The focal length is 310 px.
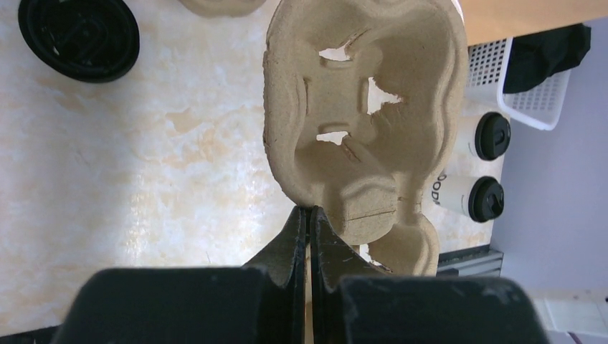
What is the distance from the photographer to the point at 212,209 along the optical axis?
0.422 meters

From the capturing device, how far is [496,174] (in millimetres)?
792

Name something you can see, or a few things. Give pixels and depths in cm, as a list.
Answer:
- brown pulp cup carrier (366,107): 17.9 cm
- loose black lid (79,36): 29.1 cm

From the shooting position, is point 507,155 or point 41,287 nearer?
point 41,287

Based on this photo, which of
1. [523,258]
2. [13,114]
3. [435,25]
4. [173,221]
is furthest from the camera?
[523,258]

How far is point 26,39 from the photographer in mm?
264

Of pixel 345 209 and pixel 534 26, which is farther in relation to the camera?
pixel 534 26

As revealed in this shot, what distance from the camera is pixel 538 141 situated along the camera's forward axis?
789mm

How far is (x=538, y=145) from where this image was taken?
0.791 m

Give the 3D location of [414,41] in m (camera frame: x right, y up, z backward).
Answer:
(0.051, 0.063, -0.149)

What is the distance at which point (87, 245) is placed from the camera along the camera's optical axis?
353mm

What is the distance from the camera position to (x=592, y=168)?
70.1 centimetres

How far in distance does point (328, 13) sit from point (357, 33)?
21 millimetres

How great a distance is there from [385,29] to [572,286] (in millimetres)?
900

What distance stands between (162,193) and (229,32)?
222 millimetres

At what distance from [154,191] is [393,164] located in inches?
12.54

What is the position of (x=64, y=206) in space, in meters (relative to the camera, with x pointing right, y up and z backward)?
(-0.269, -0.037, -0.336)

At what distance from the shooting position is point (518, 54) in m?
0.602
